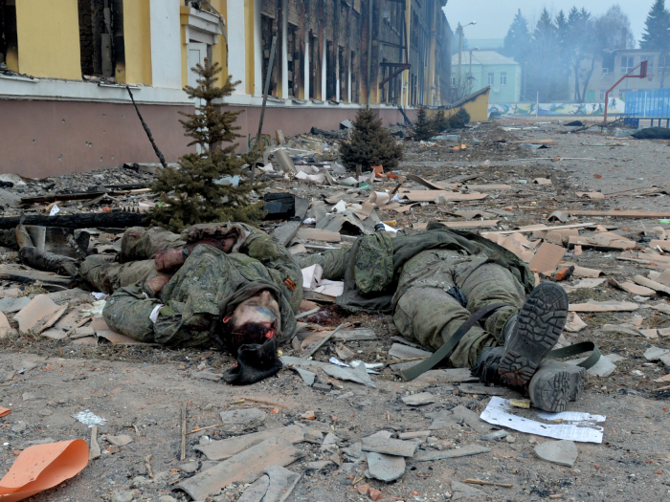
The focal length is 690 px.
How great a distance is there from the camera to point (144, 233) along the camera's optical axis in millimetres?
4953

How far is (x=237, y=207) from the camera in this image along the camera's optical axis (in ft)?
19.8

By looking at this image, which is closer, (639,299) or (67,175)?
(639,299)

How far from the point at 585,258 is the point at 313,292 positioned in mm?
2828

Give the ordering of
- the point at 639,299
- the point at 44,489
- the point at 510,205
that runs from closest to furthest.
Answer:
the point at 44,489 → the point at 639,299 → the point at 510,205

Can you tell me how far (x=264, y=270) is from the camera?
417cm

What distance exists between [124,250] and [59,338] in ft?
3.63

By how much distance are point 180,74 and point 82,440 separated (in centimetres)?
1222

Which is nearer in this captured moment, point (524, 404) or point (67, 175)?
point (524, 404)

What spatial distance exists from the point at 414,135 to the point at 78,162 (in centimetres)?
1743

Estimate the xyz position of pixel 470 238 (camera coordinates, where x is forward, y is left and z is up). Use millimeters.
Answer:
(4703, -908, 84)

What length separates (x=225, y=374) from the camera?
3.33m

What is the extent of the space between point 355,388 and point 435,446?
735 millimetres

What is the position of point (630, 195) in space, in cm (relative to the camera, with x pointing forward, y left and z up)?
(1031, -429, 81)

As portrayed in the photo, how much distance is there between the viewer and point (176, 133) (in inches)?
527

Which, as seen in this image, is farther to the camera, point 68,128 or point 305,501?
point 68,128

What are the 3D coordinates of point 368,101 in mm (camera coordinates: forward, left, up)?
(31806, -1494, 6861)

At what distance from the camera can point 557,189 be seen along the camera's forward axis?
11113 millimetres

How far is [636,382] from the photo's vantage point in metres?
3.38

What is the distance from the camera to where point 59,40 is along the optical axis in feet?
32.7

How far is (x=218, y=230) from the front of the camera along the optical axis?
4.36 metres

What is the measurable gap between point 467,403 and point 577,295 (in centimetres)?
230

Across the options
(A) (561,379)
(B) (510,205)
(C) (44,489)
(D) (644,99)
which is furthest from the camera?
(D) (644,99)
